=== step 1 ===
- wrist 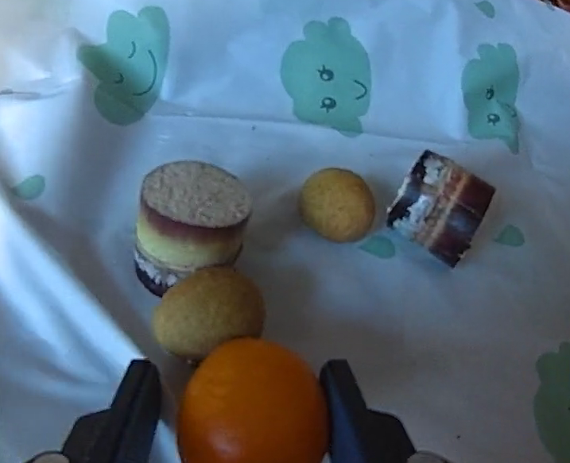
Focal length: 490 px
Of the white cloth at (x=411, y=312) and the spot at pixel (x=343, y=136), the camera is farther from the spot at pixel (x=343, y=136).
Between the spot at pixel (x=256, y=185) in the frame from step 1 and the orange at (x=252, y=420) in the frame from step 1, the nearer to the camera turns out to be the orange at (x=252, y=420) in the frame from step 1.
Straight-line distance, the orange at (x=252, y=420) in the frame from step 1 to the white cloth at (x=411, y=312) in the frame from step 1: 3.2 inches.
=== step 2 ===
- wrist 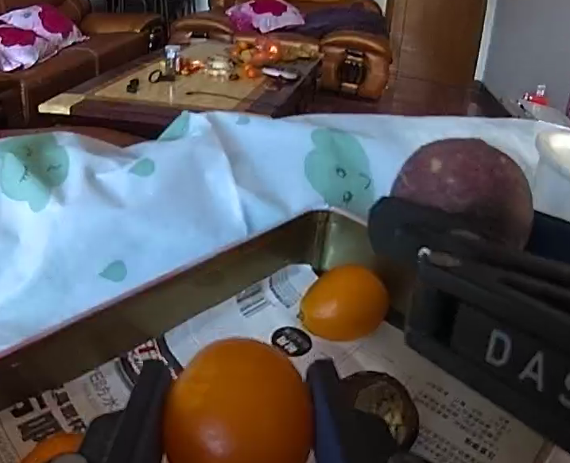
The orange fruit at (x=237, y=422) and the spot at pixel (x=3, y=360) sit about 3.7 inches from each other.
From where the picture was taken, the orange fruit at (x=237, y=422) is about 3.8 inches away.
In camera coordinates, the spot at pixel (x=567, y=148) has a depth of 9.3 inches.
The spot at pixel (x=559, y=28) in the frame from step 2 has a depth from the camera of 98.9 inches.
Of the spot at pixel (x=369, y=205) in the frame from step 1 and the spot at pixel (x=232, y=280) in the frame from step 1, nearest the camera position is the spot at pixel (x=232, y=280) in the frame from step 1.
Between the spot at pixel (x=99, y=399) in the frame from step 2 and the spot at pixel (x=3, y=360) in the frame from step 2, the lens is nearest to the spot at pixel (x=3, y=360) in the frame from step 2.
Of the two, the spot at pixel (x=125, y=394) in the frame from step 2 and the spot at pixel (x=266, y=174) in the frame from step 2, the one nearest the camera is the spot at pixel (x=125, y=394) in the frame from step 2.
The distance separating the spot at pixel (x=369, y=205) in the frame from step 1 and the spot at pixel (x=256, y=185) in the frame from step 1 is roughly 1.8 inches.
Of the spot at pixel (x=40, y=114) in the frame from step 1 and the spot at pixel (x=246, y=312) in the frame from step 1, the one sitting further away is the spot at pixel (x=40, y=114) in the frame from step 1.
